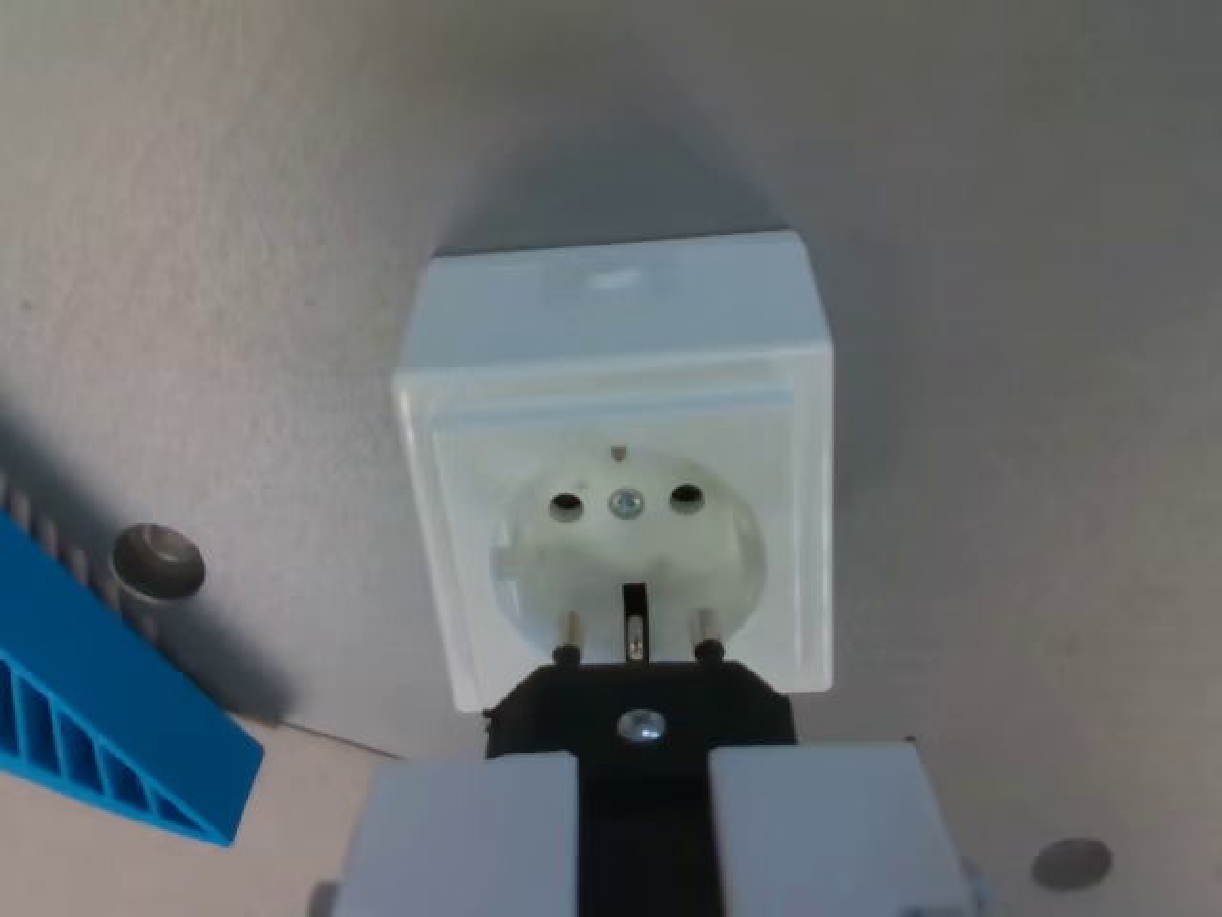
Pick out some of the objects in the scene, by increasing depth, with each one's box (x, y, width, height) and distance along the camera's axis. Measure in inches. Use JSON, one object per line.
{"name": "white power socket", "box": [395, 233, 439, 478], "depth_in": 6.2}
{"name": "blue plastic part", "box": [0, 514, 263, 332], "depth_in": 8.2}

